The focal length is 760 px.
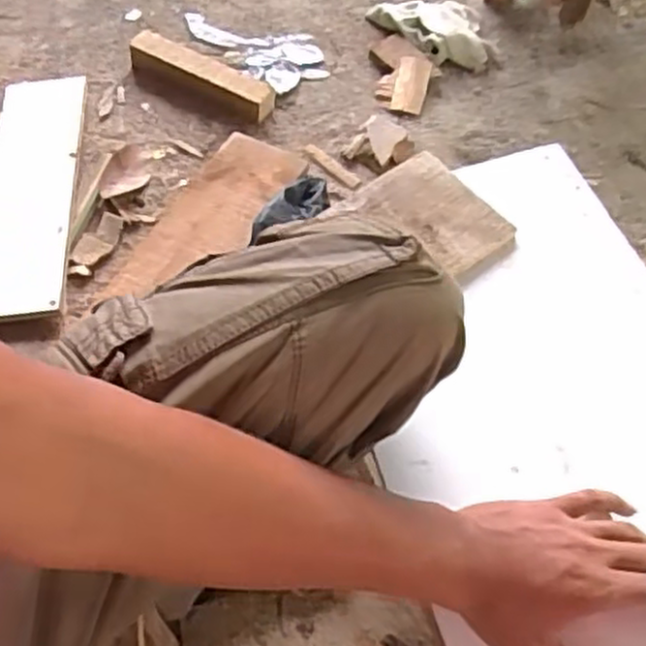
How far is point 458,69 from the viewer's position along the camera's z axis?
1.169 meters

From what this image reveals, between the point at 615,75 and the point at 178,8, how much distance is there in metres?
0.714

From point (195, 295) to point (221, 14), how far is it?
941 millimetres

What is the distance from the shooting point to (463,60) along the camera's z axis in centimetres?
117.3

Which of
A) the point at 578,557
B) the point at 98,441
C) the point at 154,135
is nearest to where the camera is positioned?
the point at 98,441

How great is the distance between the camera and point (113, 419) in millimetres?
311

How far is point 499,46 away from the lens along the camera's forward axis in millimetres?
1198

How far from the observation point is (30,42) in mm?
1138

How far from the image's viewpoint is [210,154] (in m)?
1.046

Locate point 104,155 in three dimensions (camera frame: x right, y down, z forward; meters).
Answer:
(-0.309, -0.237, 1.038)

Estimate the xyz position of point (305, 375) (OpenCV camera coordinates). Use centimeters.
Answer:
(-1.0, 2.7, 41.5)

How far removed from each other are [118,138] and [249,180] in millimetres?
214

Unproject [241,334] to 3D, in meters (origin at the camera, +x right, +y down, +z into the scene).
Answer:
(-0.044, 0.005, 0.409)

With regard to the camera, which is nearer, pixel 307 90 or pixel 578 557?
pixel 578 557

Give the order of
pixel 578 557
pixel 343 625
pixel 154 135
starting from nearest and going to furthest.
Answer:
1. pixel 578 557
2. pixel 343 625
3. pixel 154 135

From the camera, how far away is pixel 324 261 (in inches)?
16.99

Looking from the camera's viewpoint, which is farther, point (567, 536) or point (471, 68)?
point (471, 68)

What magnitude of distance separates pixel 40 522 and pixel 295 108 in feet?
2.982

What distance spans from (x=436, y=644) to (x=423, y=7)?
0.921m

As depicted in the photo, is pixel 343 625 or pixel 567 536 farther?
pixel 343 625

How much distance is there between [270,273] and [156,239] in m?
0.560

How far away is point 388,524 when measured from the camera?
1.393 feet

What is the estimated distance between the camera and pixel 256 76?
1111mm
